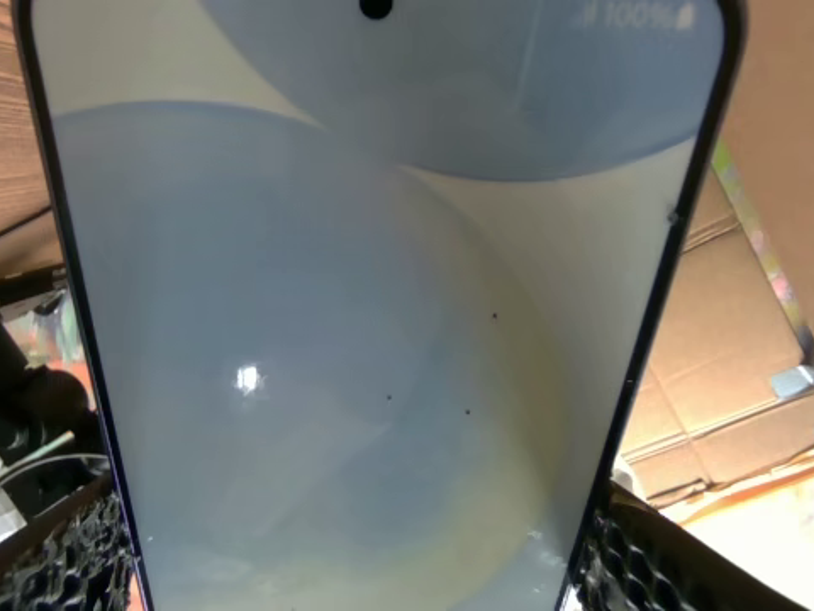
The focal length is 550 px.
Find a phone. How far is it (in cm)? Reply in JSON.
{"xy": [373, 184], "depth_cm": 6.4}
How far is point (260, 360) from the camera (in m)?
0.073
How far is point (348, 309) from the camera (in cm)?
7.0
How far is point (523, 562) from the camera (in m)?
0.089
